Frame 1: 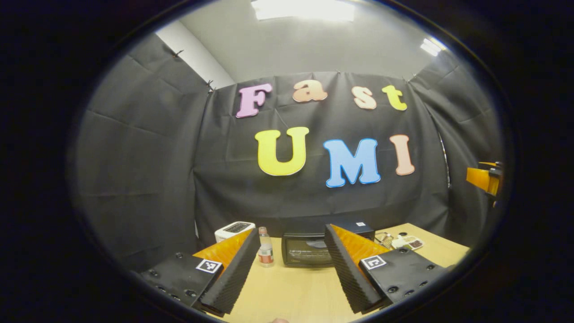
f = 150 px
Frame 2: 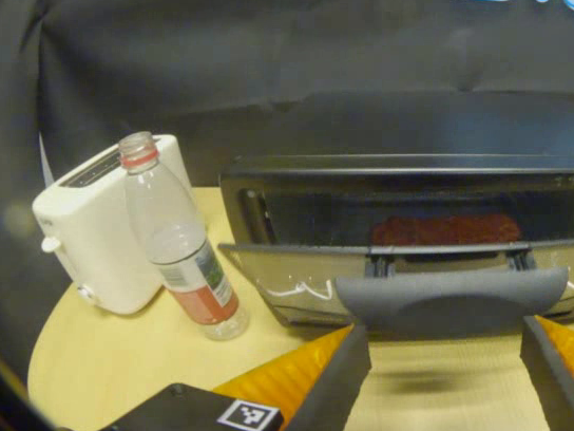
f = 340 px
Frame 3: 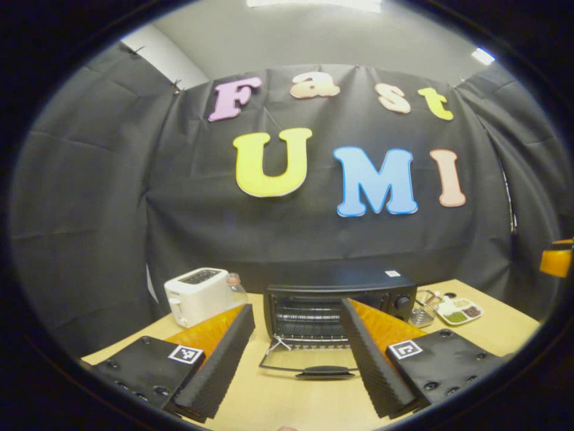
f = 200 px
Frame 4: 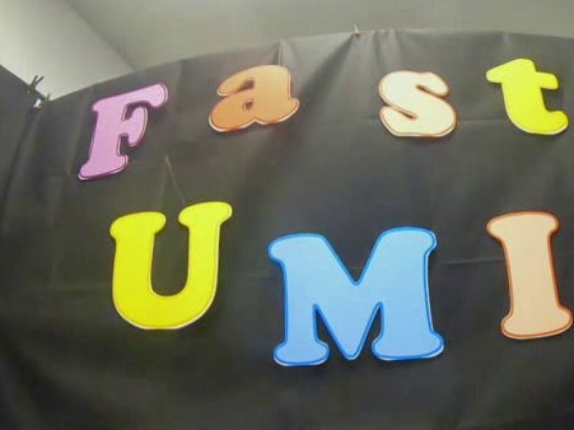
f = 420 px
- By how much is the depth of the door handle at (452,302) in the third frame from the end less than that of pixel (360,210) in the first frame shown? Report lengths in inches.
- 24.9 inches
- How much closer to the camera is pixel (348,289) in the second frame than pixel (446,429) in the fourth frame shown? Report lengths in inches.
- 19.1 inches
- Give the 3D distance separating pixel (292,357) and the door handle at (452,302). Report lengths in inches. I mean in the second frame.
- Roughly 2.8 inches
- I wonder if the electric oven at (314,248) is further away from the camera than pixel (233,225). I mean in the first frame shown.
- No
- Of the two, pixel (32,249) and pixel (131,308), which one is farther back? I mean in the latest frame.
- Pixel (32,249)
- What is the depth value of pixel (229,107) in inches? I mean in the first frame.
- Roughly 43.4 inches
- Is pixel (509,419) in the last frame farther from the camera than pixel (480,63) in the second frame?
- Yes
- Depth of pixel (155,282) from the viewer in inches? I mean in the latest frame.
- Roughly 35.7 inches
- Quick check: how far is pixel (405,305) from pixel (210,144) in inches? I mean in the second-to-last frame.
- Roughly 40.9 inches
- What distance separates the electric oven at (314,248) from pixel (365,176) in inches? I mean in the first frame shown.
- Roughly 22.7 inches
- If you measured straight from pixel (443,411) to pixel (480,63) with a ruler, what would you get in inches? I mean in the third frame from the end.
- Roughly 21.4 inches
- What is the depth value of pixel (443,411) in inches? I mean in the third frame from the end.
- Roughly 7.8 inches
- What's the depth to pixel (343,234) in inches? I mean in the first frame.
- Roughly 4.9 inches
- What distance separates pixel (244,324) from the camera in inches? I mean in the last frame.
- Roughly 32.2 inches
